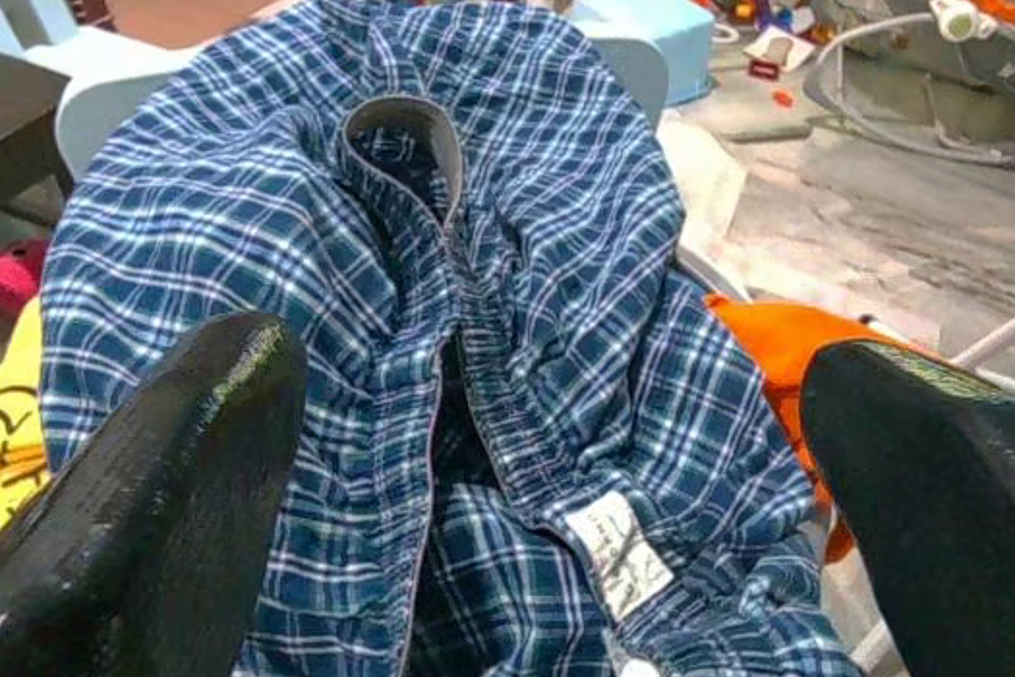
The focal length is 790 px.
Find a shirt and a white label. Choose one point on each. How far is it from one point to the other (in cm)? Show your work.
Shirt: at (548, 505), depth ≈ 26.6 cm
White label: at (633, 573), depth ≈ 25.5 cm
Gap in the image plane ≈ 3.3 cm
Depth gap = 26.6 - 25.5 = 1.1 cm
Straight-line distance = √(gap in the image plane² + depth gap²) = √(3.3² + 1.1²) = 3.5 cm
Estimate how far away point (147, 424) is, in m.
0.069
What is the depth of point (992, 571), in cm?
6.8
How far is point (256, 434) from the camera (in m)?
0.083
